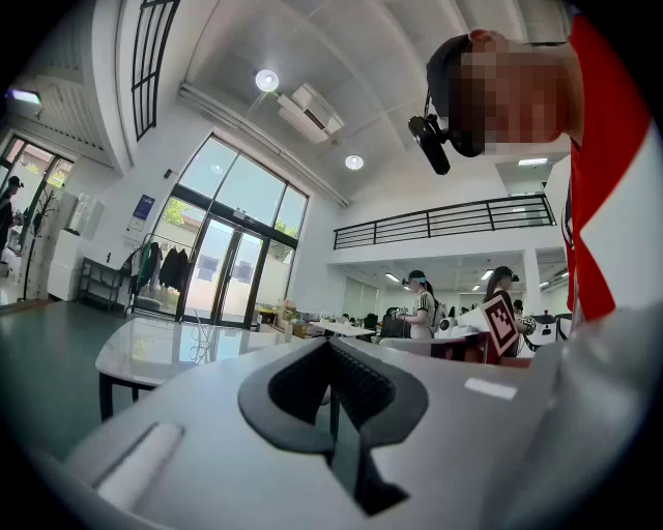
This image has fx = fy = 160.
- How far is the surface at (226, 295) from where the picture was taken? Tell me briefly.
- Estimated at 3.15 m.
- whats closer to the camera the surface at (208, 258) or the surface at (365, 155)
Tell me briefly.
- The surface at (208, 258), I think.
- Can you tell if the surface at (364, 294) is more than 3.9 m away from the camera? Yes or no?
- Yes
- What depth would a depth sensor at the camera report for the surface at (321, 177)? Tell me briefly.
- Around 4.53 m.
